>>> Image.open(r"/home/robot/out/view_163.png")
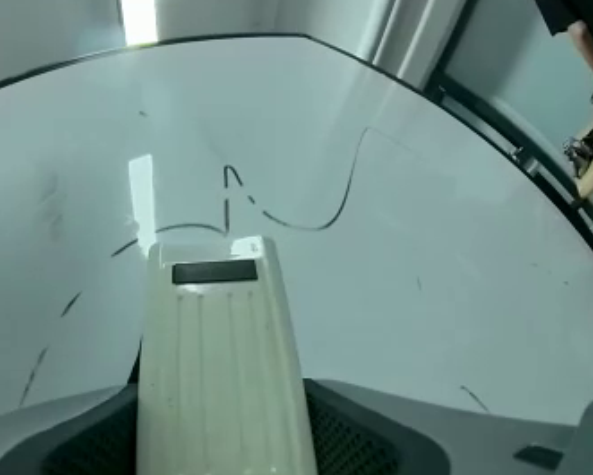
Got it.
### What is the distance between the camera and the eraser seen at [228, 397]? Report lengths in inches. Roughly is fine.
roughly 3 inches

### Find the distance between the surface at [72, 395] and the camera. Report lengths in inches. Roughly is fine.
roughly 3 inches

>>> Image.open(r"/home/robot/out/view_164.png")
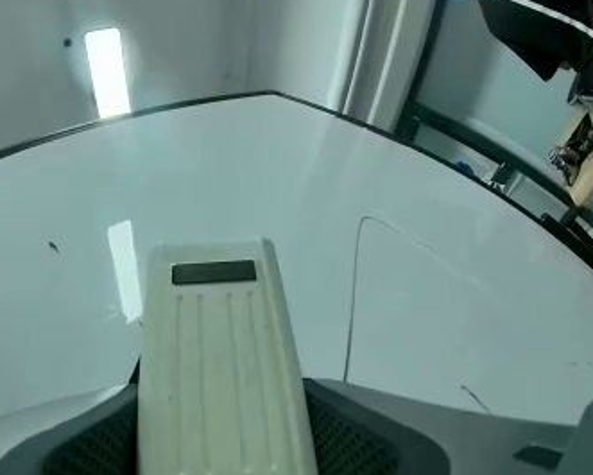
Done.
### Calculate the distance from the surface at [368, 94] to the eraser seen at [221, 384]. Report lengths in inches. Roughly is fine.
roughly 85 inches

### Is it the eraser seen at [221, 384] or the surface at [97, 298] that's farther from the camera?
the surface at [97, 298]

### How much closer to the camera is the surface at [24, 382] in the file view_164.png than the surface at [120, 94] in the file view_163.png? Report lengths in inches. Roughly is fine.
6 inches

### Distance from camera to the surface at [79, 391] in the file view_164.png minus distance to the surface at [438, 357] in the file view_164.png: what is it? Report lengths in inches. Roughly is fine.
roughly -3 inches

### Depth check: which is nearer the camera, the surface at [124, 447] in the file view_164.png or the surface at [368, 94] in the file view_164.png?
the surface at [124, 447] in the file view_164.png

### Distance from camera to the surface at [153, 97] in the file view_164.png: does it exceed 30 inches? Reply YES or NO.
YES

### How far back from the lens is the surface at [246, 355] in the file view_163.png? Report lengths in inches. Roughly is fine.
roughly 4 inches

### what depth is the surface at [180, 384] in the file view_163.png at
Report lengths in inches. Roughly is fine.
roughly 3 inches

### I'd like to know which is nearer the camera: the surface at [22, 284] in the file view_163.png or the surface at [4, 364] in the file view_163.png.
the surface at [4, 364] in the file view_163.png

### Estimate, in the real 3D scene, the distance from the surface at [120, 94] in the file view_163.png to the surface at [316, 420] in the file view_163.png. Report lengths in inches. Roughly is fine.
roughly 12 inches

